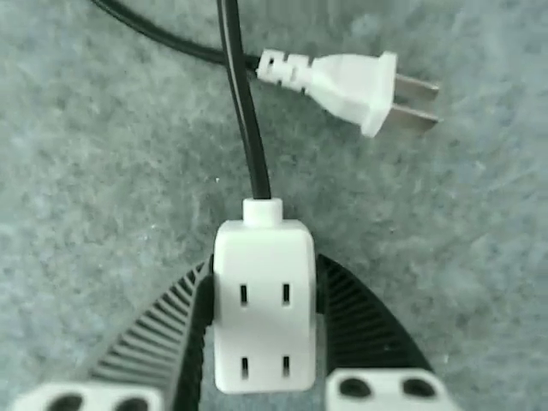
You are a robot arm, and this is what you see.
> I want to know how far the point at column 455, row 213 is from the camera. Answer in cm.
~12.5 centimetres
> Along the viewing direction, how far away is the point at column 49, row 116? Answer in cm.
~11.3 centimetres
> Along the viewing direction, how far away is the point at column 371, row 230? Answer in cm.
~12.6 centimetres
